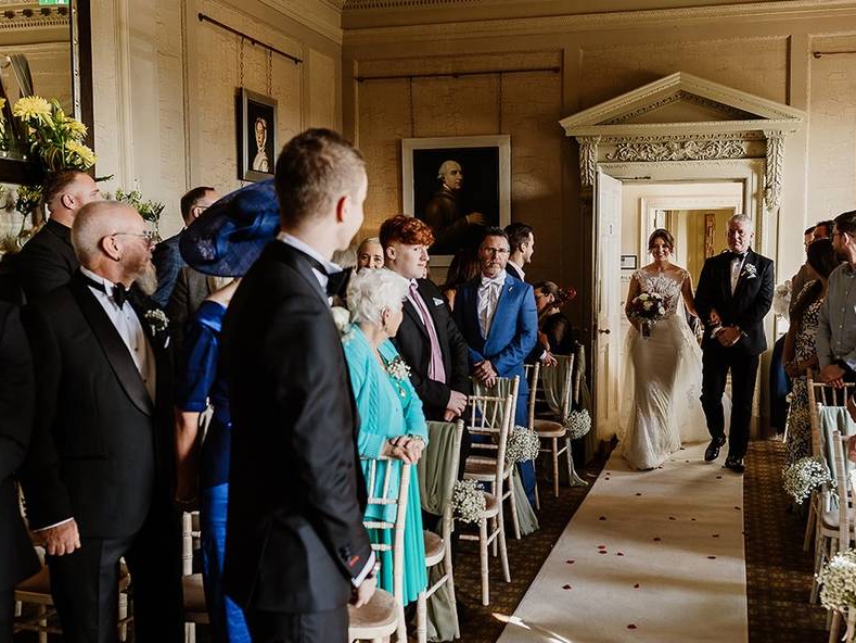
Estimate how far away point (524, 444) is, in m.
5.094
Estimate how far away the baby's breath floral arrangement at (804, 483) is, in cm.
422.3
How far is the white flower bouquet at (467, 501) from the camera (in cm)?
405.1
